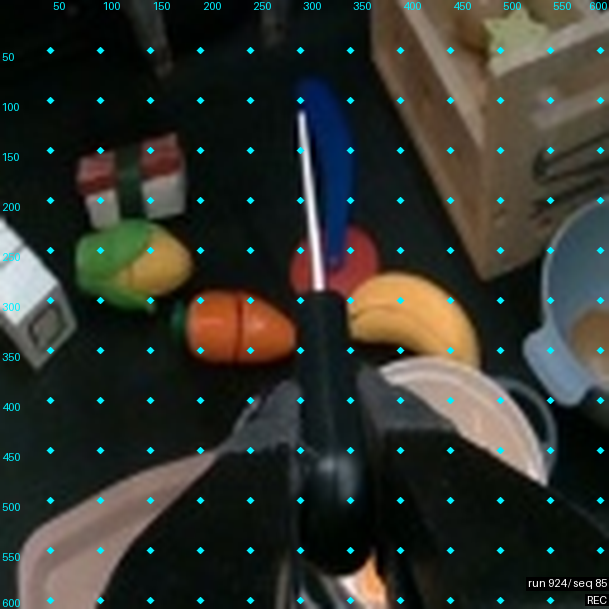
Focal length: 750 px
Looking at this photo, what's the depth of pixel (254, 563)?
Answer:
8.5 centimetres.
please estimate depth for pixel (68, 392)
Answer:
50.9 centimetres.
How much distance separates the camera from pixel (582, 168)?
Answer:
47.4 centimetres.
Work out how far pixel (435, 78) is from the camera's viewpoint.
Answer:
51.8 centimetres.
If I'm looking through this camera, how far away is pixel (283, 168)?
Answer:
59.1 centimetres.
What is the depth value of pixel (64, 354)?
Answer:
52.5 centimetres.
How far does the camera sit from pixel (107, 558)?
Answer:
44.0 centimetres.
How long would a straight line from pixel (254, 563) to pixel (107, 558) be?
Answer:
38.3 centimetres.
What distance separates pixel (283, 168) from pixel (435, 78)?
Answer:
13.5 centimetres.
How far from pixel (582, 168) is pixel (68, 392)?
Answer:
35.6 centimetres.
